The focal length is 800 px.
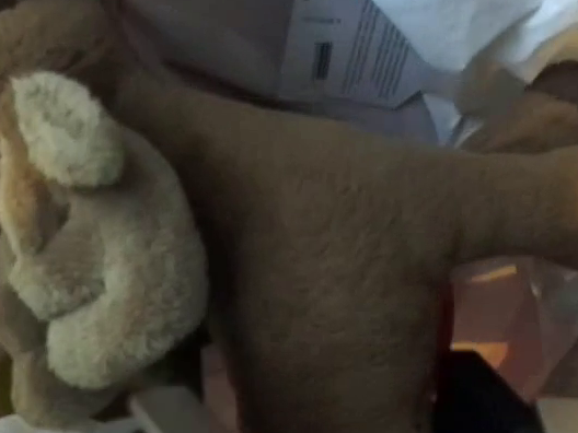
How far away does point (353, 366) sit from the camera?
0.14 meters

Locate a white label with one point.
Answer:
(346, 47)

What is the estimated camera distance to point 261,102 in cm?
25.2

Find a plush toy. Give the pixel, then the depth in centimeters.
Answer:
(327,214), 13.8 centimeters

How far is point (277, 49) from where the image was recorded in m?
0.25

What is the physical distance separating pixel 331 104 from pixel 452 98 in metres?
0.04

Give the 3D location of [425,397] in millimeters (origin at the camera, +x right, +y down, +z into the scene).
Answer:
(24, 32, 145)

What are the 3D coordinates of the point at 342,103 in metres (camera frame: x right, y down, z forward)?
(0.015, -0.035, 0.256)

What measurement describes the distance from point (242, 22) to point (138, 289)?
0.433 ft

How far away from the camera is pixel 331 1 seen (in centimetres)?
24.1

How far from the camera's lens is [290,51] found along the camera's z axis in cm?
24.7

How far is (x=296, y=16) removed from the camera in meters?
0.24

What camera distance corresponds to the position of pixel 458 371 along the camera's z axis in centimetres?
16.3

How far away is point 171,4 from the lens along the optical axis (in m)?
0.23
